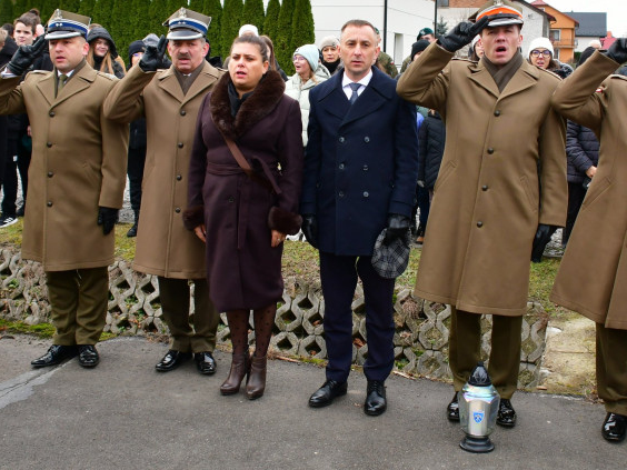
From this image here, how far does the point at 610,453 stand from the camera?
425 centimetres

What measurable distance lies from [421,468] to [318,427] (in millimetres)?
728

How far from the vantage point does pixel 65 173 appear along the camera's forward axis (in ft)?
18.0

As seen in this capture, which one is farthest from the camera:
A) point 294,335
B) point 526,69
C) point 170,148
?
point 294,335

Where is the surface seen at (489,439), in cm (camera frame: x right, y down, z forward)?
(98, 113, 439)

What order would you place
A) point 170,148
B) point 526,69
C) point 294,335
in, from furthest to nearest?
1. point 294,335
2. point 170,148
3. point 526,69

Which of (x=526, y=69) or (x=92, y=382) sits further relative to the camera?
(x=92, y=382)

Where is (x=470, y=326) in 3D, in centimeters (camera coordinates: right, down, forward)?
(93, 54, 468)

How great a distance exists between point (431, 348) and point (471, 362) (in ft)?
4.29

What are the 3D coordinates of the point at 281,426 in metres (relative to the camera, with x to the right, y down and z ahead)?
(-0.18, 1.11, 4.63)

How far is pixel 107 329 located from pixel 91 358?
0.99 metres

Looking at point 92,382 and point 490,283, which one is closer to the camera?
point 490,283

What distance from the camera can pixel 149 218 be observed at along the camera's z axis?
5344 millimetres

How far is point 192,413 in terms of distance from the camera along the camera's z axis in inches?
189

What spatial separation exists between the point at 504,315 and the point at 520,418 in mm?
714

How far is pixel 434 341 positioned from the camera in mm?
6016

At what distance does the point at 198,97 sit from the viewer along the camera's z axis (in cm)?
523

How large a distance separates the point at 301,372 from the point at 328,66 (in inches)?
169

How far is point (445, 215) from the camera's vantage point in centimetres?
456

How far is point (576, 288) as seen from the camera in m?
4.48

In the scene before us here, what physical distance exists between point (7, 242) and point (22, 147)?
1.71m

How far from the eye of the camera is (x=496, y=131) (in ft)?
14.3
